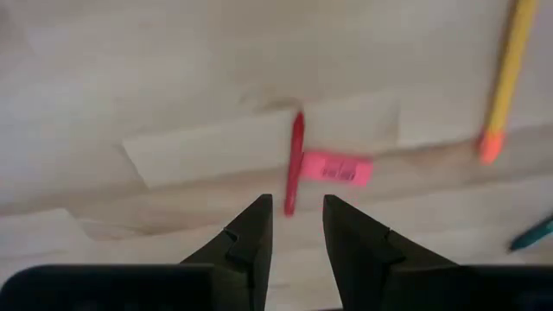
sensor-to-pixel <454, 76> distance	165mm
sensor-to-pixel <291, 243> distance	251mm
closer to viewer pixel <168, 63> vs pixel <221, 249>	pixel <221, 249>
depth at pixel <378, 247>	66mm
